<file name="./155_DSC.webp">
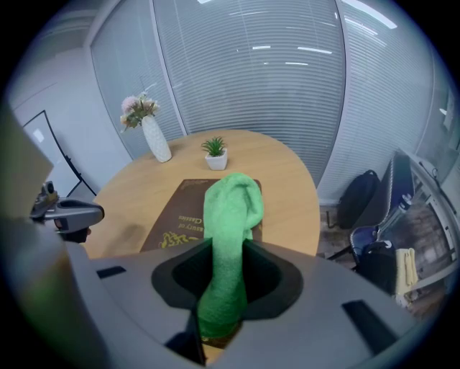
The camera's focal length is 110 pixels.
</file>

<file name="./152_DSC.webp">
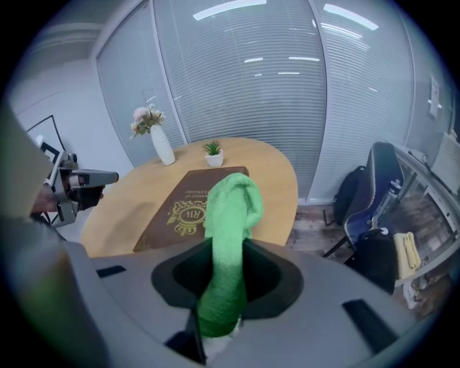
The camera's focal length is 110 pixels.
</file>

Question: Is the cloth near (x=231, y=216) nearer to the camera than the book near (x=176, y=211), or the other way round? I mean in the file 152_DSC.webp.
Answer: The cloth.

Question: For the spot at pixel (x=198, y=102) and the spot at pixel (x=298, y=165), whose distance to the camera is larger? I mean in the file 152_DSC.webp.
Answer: The spot at pixel (x=298, y=165).

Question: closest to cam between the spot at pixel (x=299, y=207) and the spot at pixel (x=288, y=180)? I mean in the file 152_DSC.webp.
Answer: The spot at pixel (x=288, y=180).

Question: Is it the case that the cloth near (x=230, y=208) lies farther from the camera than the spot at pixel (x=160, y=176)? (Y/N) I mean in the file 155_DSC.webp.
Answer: N.

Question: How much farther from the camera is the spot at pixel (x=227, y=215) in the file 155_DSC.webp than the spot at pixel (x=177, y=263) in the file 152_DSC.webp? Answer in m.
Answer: 0.047 metres.

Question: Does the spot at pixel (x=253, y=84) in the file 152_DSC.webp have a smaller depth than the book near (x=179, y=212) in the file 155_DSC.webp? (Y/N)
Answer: N.

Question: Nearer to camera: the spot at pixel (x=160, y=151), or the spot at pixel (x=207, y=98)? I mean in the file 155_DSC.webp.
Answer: The spot at pixel (x=160, y=151).

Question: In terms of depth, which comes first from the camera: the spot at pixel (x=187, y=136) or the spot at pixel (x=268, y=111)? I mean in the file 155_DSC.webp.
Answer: The spot at pixel (x=268, y=111).

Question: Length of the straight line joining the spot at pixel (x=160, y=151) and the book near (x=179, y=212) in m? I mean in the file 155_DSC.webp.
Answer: 0.367 metres.

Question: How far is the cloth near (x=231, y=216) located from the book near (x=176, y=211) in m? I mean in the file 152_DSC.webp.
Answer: 0.119 metres.

